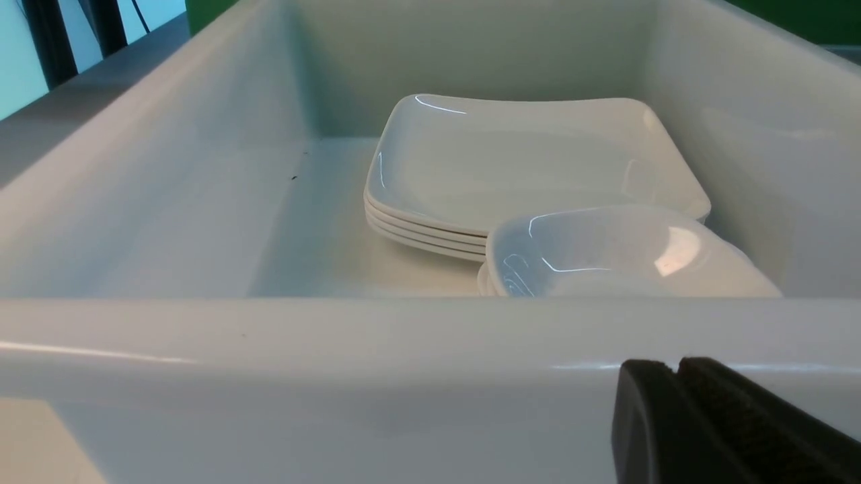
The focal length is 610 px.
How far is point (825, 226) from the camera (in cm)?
33.3
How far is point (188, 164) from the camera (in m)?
0.34
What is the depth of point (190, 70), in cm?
35.7
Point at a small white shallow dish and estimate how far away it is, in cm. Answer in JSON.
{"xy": [620, 249], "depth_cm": 32.6}
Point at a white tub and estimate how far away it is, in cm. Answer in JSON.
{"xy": [213, 385], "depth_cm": 14.9}
